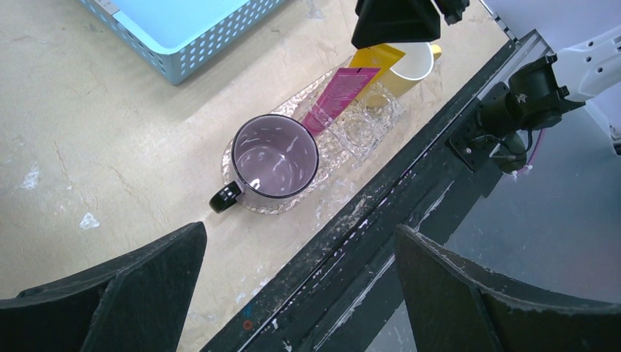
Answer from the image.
[request] Let me know the depth of pixel column 13, row 263. Use m.
[reply] 0.300 m.
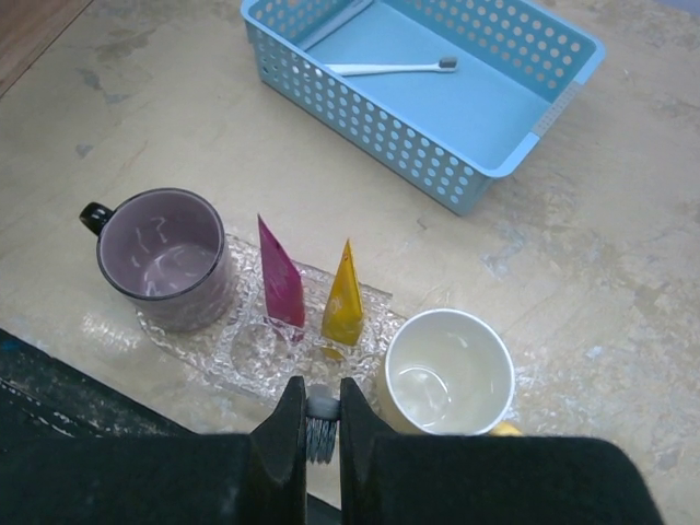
[request] Let me know the depth of pixel column 634, row 409. Use m.
[reply] 0.401 m.
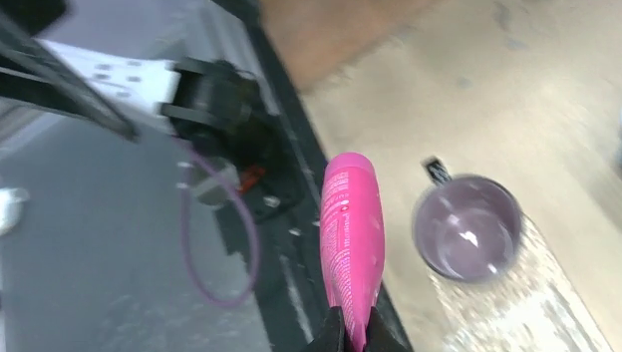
[request] Let me know the depth of pixel column 71, row 173. Use m.
[reply] 0.713 m.
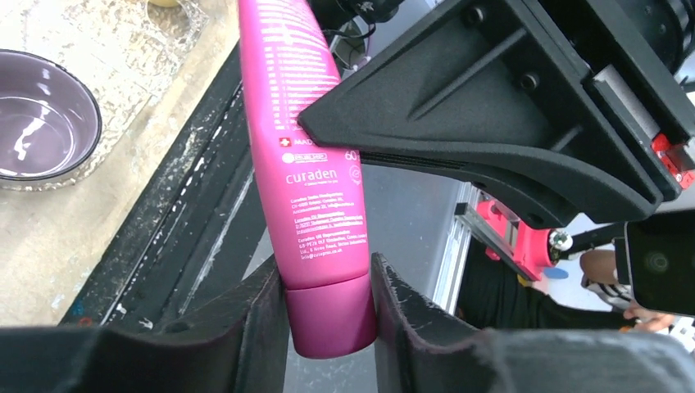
[request] Let me know the depth of pixel column 556, row 18. Use m.
[reply] 0.122 m.
